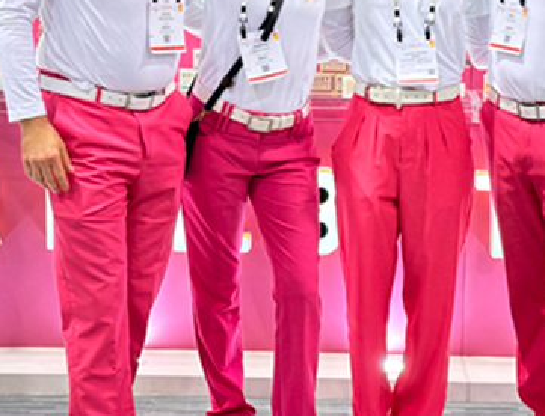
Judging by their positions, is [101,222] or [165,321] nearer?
[101,222]

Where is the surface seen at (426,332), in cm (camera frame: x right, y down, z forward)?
(46, 37, 300)

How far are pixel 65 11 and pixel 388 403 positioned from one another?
1.55 metres

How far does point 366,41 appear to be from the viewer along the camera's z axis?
2.86m

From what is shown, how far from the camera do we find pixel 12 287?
153 inches

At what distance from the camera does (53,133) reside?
2.57 m

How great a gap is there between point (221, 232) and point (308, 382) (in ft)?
1.71

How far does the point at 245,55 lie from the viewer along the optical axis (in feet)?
9.04

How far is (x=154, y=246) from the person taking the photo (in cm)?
281

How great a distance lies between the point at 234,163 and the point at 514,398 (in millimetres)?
1507

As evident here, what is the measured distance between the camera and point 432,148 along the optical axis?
2838 mm

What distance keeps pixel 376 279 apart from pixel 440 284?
188 millimetres

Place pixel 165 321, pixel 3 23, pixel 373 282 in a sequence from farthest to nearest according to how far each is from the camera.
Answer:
pixel 165 321 > pixel 373 282 > pixel 3 23

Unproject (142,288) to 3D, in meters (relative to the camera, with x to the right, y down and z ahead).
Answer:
(-0.36, 0.22, 2.85)

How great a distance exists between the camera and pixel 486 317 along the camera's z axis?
381 centimetres

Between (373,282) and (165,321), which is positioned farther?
(165,321)

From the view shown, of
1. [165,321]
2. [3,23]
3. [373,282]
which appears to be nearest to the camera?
[3,23]

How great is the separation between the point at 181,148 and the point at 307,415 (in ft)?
2.98

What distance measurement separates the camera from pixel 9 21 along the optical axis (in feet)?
8.24

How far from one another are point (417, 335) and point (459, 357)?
0.91 meters

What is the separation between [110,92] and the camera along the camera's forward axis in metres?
2.62

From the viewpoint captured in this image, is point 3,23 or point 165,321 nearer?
point 3,23

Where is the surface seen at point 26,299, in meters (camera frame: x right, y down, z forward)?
(-0.94, 0.34, 3.90)
